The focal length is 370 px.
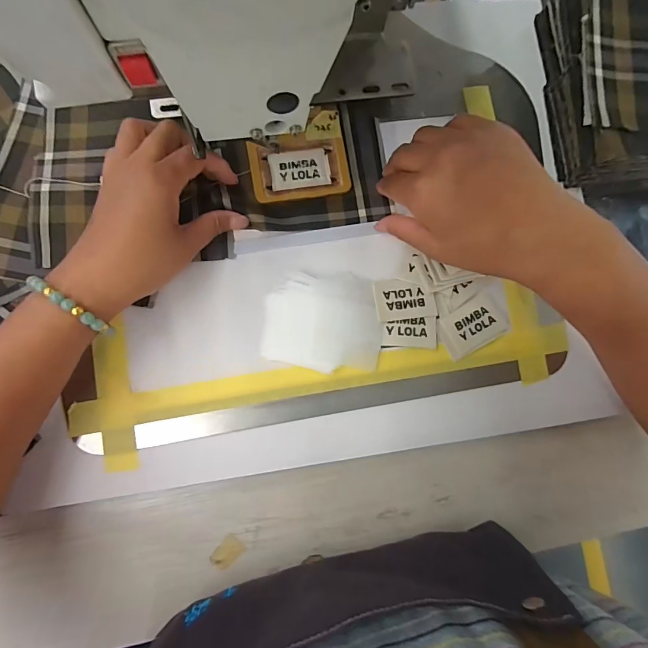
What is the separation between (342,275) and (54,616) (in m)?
0.34

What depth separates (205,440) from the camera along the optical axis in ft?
0.97

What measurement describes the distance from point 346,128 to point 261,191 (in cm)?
9.5

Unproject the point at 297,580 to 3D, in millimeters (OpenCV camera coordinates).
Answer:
(-17, 160, 233)

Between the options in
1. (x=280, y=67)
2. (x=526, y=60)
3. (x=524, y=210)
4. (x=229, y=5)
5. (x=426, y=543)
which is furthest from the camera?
(x=526, y=60)

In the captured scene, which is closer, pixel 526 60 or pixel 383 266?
pixel 383 266

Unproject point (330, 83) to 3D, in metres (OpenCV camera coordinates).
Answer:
(0.006, -0.200, 0.310)

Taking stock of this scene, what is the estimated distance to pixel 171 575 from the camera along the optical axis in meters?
0.29

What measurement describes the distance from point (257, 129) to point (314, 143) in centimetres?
10.2

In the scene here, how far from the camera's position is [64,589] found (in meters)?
0.29

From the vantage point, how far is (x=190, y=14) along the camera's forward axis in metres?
0.14

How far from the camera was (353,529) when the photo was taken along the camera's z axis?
0.31m

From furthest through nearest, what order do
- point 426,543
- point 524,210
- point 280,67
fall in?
point 426,543 → point 524,210 → point 280,67

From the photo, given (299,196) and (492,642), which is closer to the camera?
(492,642)

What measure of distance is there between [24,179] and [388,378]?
1.076 feet

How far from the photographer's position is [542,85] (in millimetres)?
343

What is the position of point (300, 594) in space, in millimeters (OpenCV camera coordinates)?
(-14, 158, 218)

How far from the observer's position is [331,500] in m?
0.31

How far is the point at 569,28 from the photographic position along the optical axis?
31.0 cm

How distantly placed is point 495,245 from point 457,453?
183 mm

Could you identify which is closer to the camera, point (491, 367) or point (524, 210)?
point (524, 210)

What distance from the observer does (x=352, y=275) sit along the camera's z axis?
0.31 metres

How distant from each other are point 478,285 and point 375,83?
7.61 inches
